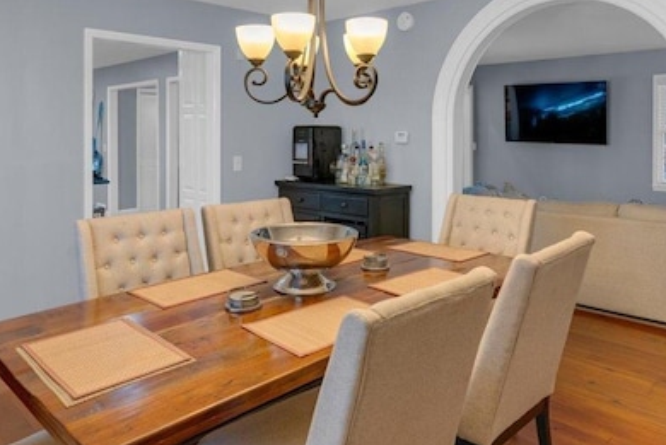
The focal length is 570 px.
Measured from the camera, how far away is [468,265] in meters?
2.52

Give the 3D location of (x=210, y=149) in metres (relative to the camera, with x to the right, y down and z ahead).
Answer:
(-0.92, -0.56, 4.32)

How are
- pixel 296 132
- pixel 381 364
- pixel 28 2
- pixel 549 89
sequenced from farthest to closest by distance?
pixel 549 89 → pixel 296 132 → pixel 28 2 → pixel 381 364

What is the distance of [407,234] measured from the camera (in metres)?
4.20

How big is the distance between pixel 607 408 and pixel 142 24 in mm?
3525

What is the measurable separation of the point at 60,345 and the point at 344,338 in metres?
0.87

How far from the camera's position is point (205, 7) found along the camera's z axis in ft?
13.4

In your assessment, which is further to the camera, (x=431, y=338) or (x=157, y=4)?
(x=157, y=4)

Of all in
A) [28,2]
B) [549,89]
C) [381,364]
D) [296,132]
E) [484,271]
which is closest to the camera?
[381,364]

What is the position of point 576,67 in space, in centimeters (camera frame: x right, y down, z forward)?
(300, -192, 694)

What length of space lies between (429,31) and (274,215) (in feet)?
6.17

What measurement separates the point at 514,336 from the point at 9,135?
9.74ft

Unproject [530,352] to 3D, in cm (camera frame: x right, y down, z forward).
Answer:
(62, 40, 182)

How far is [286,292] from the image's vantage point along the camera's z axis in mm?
2043

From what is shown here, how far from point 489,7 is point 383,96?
103 centimetres

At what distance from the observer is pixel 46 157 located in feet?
11.2

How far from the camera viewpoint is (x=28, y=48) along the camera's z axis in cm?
328

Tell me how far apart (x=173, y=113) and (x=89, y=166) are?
3.25 m

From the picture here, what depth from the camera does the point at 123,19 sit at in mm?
3650

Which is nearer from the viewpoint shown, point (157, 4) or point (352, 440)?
point (352, 440)

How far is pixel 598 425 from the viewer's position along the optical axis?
2662mm

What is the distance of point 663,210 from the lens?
12.3 feet
